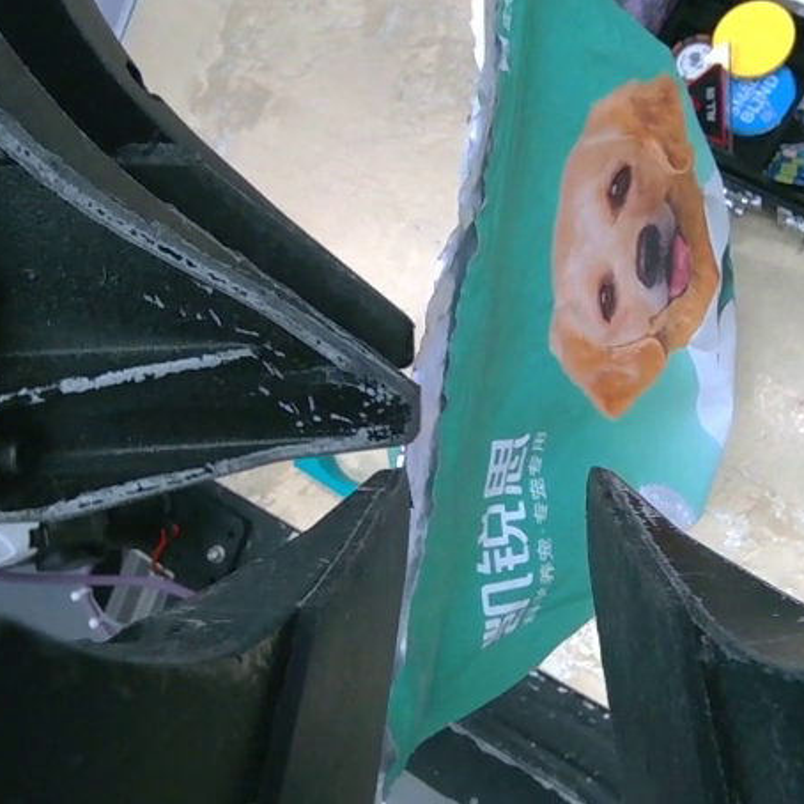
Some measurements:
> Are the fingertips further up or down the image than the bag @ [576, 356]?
down
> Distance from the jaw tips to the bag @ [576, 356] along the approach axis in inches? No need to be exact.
4 inches
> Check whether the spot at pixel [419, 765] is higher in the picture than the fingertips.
no
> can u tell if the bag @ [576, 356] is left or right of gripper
right
